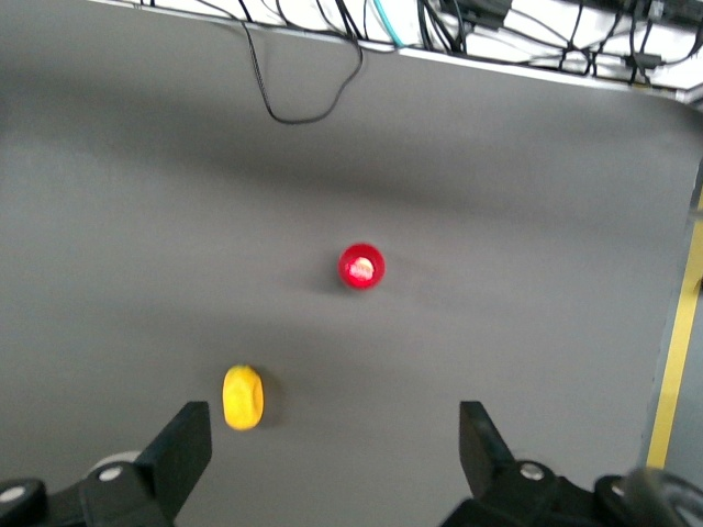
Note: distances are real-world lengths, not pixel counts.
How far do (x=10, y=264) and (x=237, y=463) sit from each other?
41.0 centimetres

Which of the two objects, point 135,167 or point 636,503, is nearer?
point 636,503

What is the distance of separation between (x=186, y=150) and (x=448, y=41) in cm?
37.4

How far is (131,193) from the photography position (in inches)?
22.08

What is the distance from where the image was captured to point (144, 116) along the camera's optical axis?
0.557 metres

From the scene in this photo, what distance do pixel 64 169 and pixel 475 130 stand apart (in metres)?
0.549

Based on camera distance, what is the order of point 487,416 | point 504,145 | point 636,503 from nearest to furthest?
point 636,503 → point 487,416 → point 504,145

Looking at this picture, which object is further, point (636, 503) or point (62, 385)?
point (62, 385)

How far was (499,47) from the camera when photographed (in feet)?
1.803

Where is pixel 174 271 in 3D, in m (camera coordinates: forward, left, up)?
(0.565, 0.245, -0.011)

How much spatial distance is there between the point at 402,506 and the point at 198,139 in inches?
22.34

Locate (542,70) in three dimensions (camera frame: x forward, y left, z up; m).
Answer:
(0.552, -0.243, 0.254)

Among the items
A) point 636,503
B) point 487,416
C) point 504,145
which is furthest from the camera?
point 504,145

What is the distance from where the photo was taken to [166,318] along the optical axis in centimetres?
56.8

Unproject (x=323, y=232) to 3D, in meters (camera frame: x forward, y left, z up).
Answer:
(0.561, 0.044, 0.042)

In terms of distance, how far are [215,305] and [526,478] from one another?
52.6 centimetres

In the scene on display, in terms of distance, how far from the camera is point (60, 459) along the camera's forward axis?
0.577m

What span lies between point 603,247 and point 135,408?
2.192 feet

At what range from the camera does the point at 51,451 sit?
0.577 meters

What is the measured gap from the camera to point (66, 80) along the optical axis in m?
0.555

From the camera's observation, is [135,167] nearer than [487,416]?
No

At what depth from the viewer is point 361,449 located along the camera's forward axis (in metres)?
0.573

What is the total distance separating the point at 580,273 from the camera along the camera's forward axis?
0.561m
